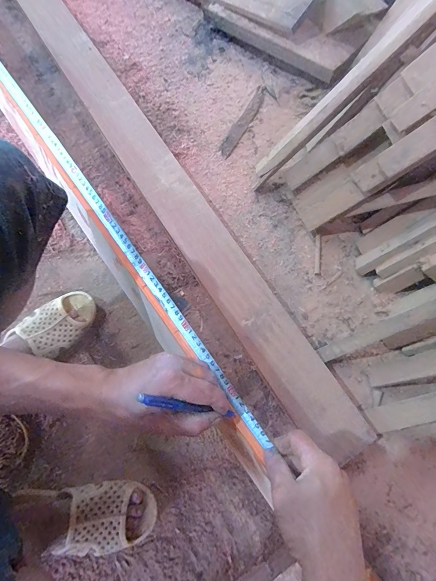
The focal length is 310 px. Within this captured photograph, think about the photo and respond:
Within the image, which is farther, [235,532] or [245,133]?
[245,133]

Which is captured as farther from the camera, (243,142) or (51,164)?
(243,142)

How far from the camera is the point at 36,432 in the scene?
0.551 m

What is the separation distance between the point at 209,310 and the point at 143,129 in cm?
43.2

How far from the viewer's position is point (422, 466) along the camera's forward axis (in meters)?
0.540

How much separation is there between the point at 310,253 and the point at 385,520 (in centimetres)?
48.9

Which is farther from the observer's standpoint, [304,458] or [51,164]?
[51,164]

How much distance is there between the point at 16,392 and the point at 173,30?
3.193ft

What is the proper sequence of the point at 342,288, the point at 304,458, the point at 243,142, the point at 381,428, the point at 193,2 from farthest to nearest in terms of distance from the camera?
the point at 193,2
the point at 243,142
the point at 342,288
the point at 381,428
the point at 304,458

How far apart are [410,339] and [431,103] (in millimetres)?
379

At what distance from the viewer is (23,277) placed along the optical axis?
1.159 feet

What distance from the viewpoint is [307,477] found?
0.298 meters

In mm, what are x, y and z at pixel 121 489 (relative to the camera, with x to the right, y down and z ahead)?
(-155, 319, 497)

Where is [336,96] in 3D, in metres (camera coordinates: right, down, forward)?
(0.210, -0.344, 0.550)

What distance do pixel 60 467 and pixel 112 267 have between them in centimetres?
36.1

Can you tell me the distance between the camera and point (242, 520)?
1.703 feet

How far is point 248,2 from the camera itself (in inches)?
29.47

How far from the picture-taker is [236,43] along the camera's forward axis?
818mm

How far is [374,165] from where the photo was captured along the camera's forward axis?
1.731 feet

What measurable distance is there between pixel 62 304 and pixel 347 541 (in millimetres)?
556

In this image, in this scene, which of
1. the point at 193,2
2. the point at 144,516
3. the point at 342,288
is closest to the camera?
the point at 144,516

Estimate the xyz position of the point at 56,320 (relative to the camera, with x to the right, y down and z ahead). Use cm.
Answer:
(-29.5, 5.5, 56.8)

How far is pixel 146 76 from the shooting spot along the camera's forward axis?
0.785 metres
